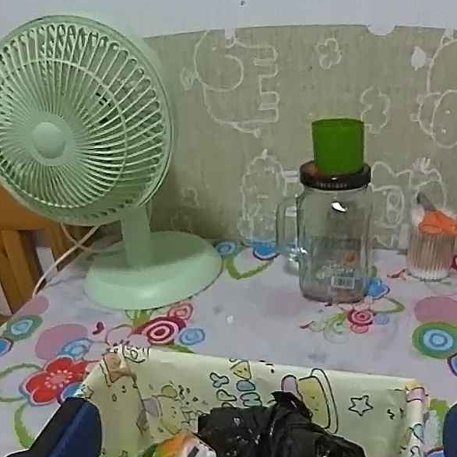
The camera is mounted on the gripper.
(1) If the picture were reflected across its vertical centre line, is the green desk fan then to the right or left of the green lid?
Solution: right
(2) So that the arms' paths don't cross, which object should the right-hand arm in the image handle, the green desk fan or the green lid?
Solution: the green lid
